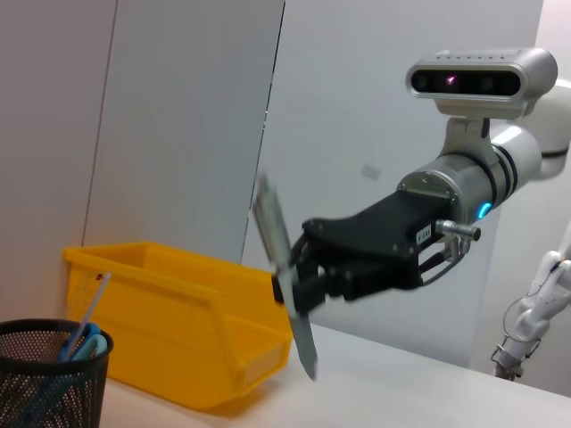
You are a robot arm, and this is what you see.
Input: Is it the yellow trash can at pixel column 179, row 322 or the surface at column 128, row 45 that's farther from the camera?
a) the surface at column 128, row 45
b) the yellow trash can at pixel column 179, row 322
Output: a
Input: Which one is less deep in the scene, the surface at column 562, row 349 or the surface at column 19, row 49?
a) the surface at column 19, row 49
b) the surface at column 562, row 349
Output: a
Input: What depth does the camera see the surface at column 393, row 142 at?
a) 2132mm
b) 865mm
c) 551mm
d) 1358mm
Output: b
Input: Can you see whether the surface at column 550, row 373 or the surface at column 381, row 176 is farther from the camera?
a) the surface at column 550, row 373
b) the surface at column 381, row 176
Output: a
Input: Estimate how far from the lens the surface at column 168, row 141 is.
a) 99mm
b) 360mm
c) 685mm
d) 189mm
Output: c
